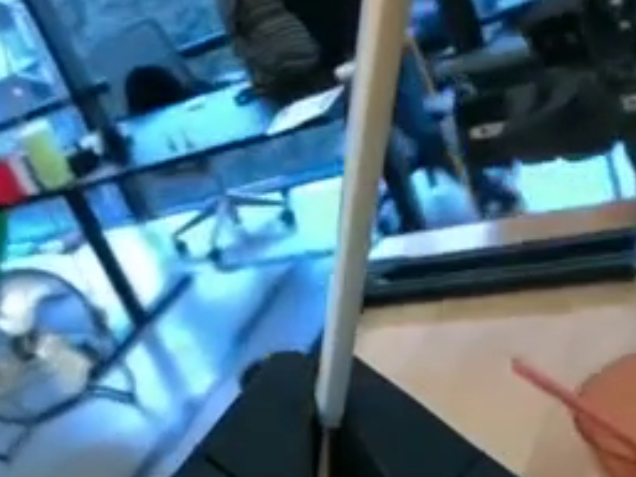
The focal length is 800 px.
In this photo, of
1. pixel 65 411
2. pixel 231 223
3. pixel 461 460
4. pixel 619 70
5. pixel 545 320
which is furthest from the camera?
pixel 231 223

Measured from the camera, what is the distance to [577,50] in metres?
0.592

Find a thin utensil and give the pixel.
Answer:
(367, 97)

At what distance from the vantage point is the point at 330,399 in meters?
0.091

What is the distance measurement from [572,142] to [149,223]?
3708mm

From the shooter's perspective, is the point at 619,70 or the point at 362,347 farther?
the point at 362,347

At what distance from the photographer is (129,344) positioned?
10.474 feet

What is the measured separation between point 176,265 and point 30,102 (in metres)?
1.248

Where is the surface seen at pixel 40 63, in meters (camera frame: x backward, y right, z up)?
(-3.941, -1.412, 0.895)

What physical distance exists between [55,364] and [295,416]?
3.006 m

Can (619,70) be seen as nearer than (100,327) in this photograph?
Yes

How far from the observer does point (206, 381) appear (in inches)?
106.86

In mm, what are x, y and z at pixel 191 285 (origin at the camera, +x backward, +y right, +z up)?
(-3492, -563, -208)

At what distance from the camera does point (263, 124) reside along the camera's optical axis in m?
2.291

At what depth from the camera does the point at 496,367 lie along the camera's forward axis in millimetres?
761

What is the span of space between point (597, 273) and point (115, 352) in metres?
2.612

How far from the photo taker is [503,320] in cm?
82.0

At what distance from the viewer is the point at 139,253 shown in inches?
156.95
